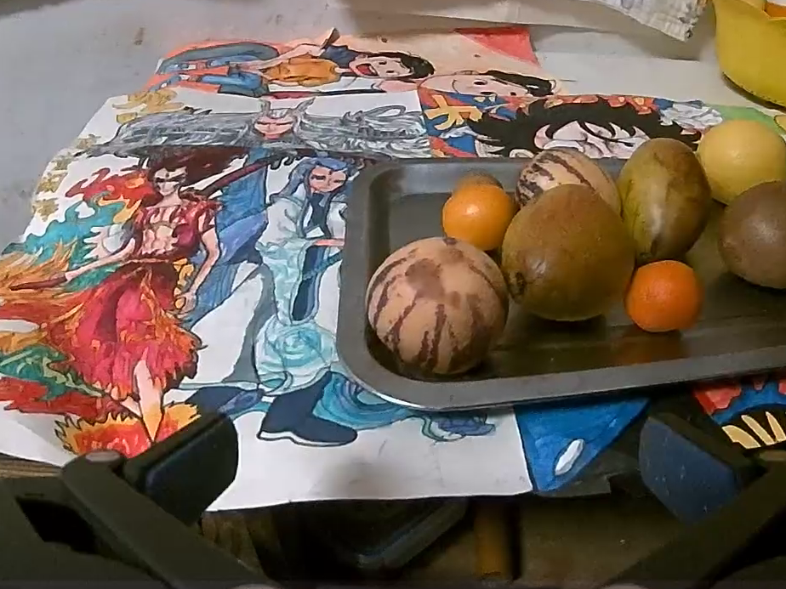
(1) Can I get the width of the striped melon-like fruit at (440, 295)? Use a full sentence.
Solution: The true width of the striped melon-like fruit at (440, 295) is 48 mm.
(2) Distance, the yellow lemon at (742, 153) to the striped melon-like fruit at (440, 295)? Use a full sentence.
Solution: The vector from the yellow lemon at (742, 153) to the striped melon-like fruit at (440, 295) has a length of 230 mm.
